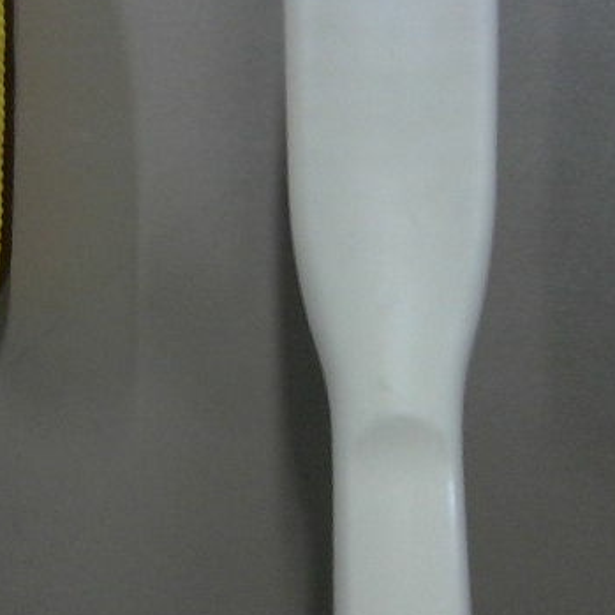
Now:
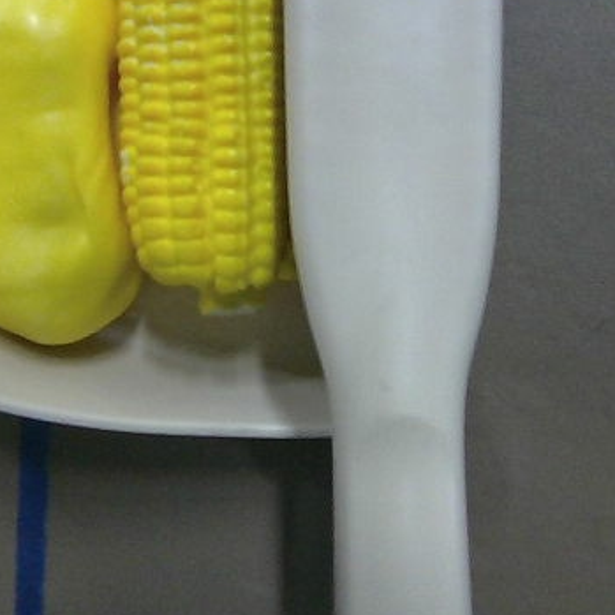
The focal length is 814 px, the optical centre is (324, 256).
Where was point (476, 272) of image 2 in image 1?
moved
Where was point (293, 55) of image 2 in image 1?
moved
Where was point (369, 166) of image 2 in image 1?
moved
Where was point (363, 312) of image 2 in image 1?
moved
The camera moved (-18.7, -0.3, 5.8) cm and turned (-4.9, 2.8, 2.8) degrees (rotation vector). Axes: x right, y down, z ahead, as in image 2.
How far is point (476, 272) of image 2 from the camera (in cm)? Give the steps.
Same point in image 1: it moved, so can't triangulate
Depth ≈ 13.9 cm
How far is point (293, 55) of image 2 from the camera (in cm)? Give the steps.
Same point in image 1: it moved, so can't triangulate
Depth ≈ 14.5 cm
